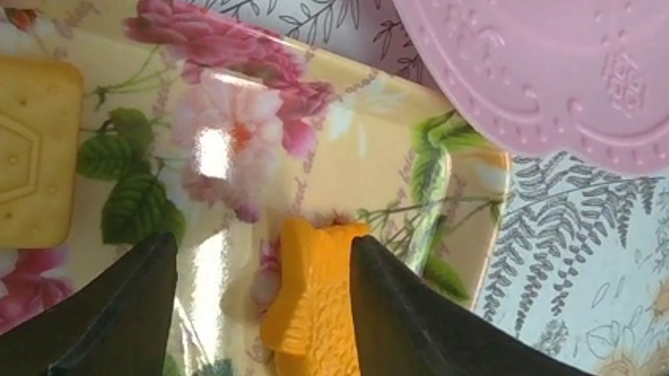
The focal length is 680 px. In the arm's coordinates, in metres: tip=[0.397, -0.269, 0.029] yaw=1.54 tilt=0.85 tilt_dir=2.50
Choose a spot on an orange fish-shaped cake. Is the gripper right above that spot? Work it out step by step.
Orange fish-shaped cake: at (310, 317)
Where the gripper would land: (227, 229)
Gap right in the image: about 0.016 m
Gap up in the image: about -0.023 m
Image right, in the arm's axes = (cos(yaw), sin(yaw)) = (cos(1.54), sin(1.54)) = (0.031, 1.000)
Image up, in the arm's axes = (-sin(yaw), cos(yaw)) = (-1.000, 0.031)
Move = gap right * image right + gap up * image up = 0.016 * (0.031, 1.000) + (-0.023) * (-1.000, 0.031) = (0.023, 0.015) m
New position = tip + move = (0.397, -0.269) + (0.023, 0.015) = (0.420, -0.254) m
Length of the move = sqrt(0.023^2 + 0.015^2) = 0.027 m
Lined up (within 0.02 m)? 0.027 >= 0.02, so no
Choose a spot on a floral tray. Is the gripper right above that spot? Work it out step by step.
Floral tray: at (240, 123)
Where the gripper would land: (227, 229)
Gap right in the image: about 0.003 m
Gap up in the image: about 0.025 m
Image right, in the arm's axes = (cos(yaw), sin(yaw)) = (cos(1.54), sin(1.54)) = (0.031, 1.000)
Image up, in the arm's axes = (-sin(yaw), cos(yaw)) = (-1.000, 0.031)
Move = gap right * image right + gap up * image up = 0.003 * (0.031, 1.000) + 0.025 * (-1.000, 0.031) = (-0.025, 0.004) m
New position = tip + move = (0.397, -0.269) + (-0.025, 0.004) = (0.372, -0.265) m
Length of the move = sqrt((-0.025)^2 + 0.004^2) = 0.025 m
Lined up (within 0.02 m)? 0.025 >= 0.02, so no
